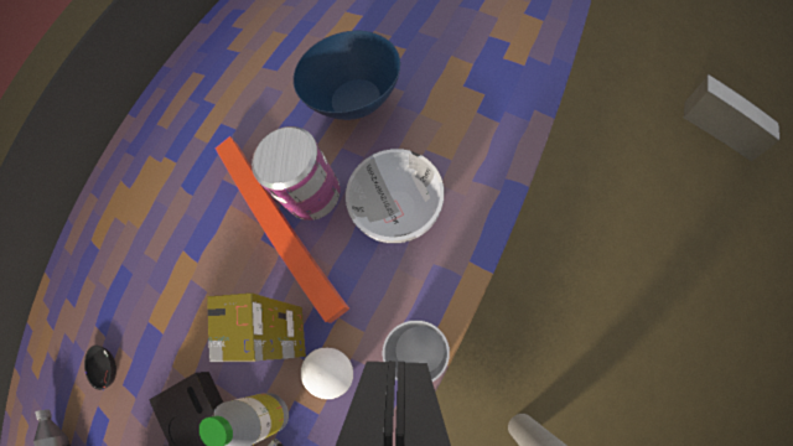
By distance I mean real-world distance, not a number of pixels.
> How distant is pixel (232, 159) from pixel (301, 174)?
~17.9 centimeters
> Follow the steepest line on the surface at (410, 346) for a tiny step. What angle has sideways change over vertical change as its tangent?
~90°
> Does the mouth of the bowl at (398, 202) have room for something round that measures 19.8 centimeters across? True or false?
false
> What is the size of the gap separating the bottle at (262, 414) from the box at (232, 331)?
~4.3 centimeters
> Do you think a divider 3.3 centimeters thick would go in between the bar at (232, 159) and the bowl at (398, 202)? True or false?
true
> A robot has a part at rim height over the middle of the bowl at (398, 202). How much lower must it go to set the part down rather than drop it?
~4.5 centimeters
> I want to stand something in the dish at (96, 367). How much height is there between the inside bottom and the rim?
~1.3 centimeters
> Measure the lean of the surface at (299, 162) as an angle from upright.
~89°
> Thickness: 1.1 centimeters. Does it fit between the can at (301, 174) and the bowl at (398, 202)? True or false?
true
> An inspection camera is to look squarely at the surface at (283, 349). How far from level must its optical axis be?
~0°
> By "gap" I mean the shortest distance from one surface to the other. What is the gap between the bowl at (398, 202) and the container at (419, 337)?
~8.9 centimeters
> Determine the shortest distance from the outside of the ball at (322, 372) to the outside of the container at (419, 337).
~4.6 centimeters
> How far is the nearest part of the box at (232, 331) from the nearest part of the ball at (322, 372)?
~0.9 centimeters
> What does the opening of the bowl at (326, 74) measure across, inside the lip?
~13.8 centimeters
